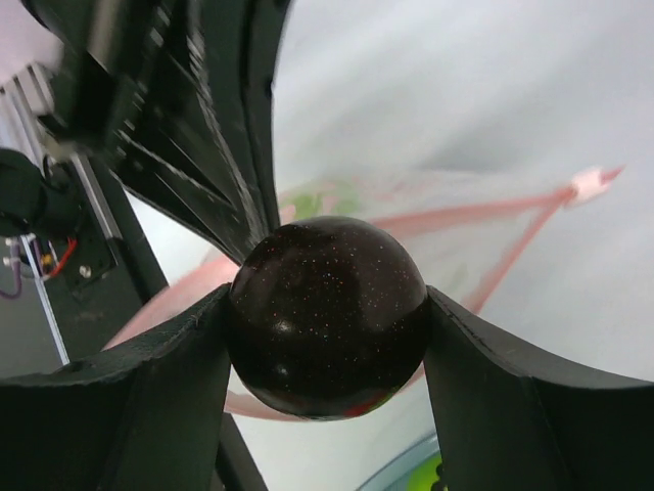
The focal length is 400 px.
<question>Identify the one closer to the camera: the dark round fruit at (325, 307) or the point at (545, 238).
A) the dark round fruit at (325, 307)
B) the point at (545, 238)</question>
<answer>A) the dark round fruit at (325, 307)</answer>
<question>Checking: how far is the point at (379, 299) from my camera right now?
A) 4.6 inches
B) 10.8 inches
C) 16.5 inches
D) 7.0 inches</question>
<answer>A) 4.6 inches</answer>
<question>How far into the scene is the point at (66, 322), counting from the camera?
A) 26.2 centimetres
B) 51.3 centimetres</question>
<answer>B) 51.3 centimetres</answer>
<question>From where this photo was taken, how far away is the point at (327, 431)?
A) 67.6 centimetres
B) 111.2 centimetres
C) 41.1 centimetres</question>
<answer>C) 41.1 centimetres</answer>
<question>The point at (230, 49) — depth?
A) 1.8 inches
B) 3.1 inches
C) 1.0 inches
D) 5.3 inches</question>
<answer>D) 5.3 inches</answer>
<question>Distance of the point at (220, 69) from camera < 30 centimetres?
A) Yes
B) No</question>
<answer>A) Yes</answer>
